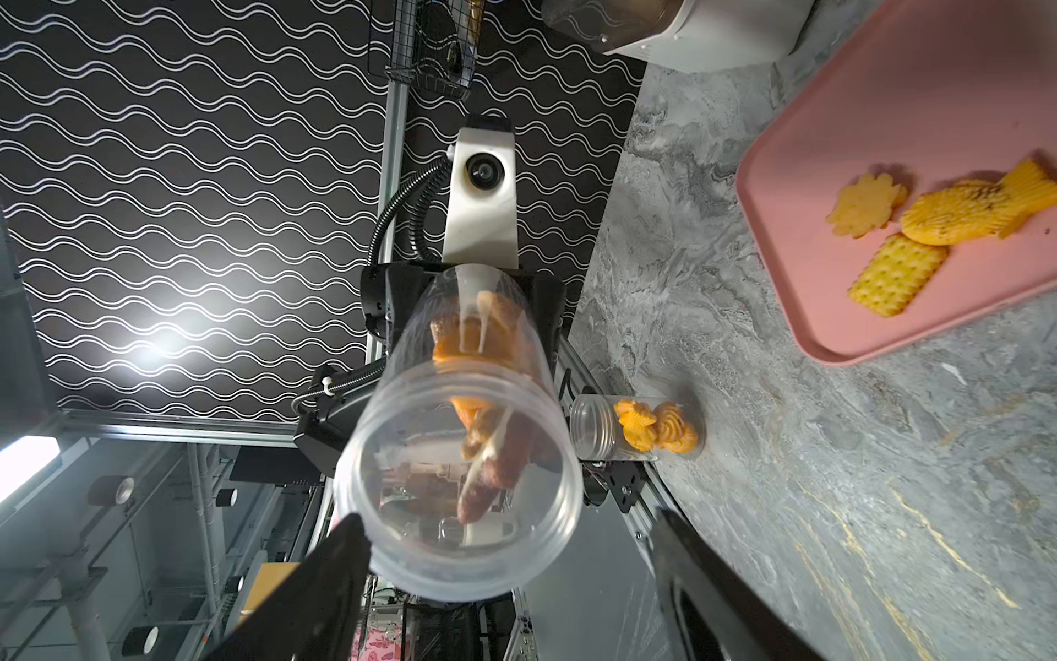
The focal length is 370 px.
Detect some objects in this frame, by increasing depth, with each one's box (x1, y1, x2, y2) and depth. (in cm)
1. yellow square cracker: [848, 234, 949, 317]; 24.1 cm
2. yellow square cracker: [826, 174, 908, 238]; 26.1 cm
3. yellow flower-shaped cookie: [658, 423, 699, 453]; 39.5 cm
4. orange snack: [653, 402, 699, 453]; 39.7 cm
5. yellow flower-shaped cookie: [653, 402, 684, 447]; 40.1 cm
6. orange snack: [614, 399, 657, 451]; 40.1 cm
7. yellow flower-shaped cookie: [623, 425, 657, 452]; 40.5 cm
8. yellow flower-shaped cookie: [614, 400, 656, 427]; 40.6 cm
9. black wire basket: [386, 0, 486, 100]; 57.5 cm

